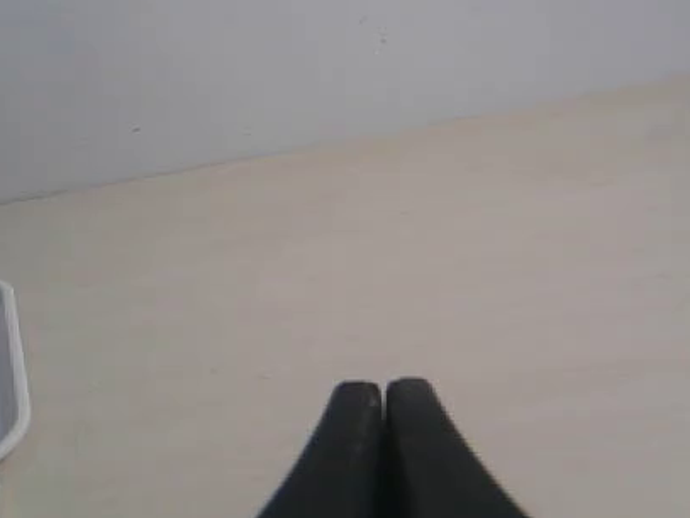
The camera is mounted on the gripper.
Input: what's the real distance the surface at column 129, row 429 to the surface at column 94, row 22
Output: Somewhere around 33 centimetres.
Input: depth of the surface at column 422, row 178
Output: Estimated at 62 centimetres.
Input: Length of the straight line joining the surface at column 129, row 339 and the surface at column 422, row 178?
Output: roughly 24 centimetres
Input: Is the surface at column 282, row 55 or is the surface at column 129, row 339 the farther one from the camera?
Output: The surface at column 282, row 55 is further.
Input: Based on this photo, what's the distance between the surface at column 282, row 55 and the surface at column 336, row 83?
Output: Approximately 5 centimetres.
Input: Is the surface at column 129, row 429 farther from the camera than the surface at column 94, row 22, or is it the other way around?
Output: The surface at column 94, row 22.
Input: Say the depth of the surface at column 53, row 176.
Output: 69 centimetres or so.
